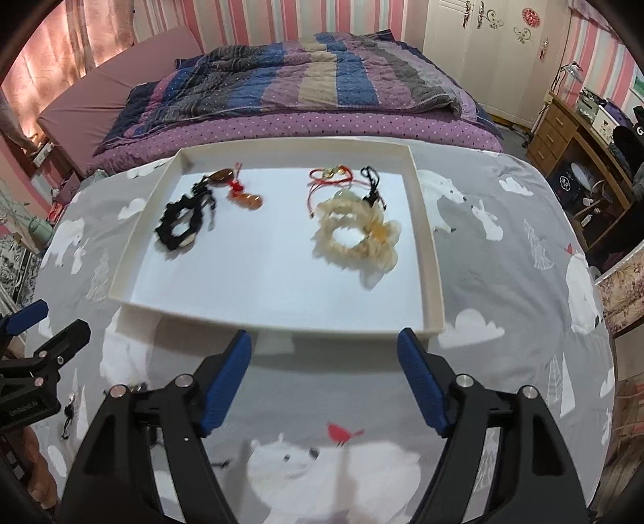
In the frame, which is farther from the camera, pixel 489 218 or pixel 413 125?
pixel 413 125

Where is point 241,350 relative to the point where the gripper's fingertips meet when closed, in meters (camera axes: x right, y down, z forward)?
(-0.035, -0.001, -0.034)

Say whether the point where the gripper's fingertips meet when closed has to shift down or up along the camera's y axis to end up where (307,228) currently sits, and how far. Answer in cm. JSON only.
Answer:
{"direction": "up", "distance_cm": 7.5}

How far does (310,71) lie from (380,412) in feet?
4.595

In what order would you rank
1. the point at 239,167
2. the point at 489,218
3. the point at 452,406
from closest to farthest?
the point at 452,406, the point at 489,218, the point at 239,167

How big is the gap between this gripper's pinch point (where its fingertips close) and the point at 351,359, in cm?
8.6

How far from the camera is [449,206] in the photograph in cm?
27.3

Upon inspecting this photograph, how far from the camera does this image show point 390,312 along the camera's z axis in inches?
8.59

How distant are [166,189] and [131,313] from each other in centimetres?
17.2

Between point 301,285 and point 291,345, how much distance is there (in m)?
0.057

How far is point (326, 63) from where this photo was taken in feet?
3.544

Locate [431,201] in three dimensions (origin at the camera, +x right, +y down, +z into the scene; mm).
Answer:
(133, -77, 278)

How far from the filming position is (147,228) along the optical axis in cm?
25.2

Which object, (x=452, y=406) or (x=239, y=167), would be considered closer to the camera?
(x=452, y=406)

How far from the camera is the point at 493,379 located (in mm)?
181

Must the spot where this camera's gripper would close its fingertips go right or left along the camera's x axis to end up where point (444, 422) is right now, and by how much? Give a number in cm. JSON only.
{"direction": "right", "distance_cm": 3.6}

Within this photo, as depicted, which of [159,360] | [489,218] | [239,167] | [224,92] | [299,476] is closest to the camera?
[299,476]

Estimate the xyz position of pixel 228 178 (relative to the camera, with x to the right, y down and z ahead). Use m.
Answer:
(-0.124, -0.114, 0.297)

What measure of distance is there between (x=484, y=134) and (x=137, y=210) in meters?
1.211

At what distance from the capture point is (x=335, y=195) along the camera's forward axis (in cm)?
27.4

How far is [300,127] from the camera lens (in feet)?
2.774

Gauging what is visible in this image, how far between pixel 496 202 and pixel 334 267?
25.3cm

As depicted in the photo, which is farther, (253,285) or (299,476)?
(253,285)

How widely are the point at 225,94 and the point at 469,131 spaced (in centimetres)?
112.8

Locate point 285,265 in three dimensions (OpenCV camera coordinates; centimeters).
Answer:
(-3.7, 0.1, 24.2)

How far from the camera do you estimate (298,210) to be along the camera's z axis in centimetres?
27.3

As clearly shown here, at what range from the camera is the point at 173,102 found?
985 millimetres
